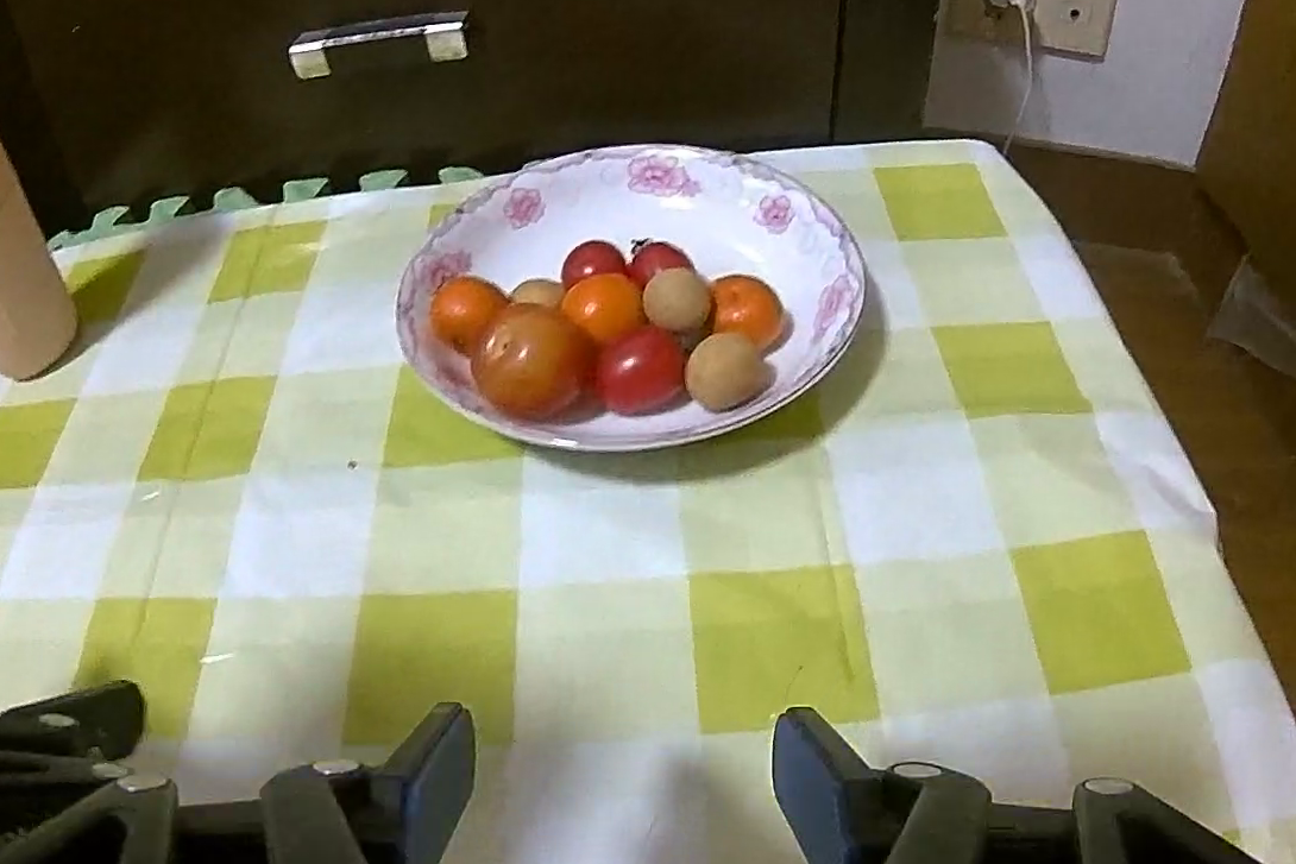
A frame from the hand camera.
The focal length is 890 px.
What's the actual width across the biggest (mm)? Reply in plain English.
Somewhere near 39mm.

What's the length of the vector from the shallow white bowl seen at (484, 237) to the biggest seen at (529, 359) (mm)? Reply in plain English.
I'd say 108mm.

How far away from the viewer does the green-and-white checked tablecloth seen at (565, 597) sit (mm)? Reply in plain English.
291mm from the camera.

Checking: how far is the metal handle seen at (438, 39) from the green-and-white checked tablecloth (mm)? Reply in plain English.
The distance is about 274mm.

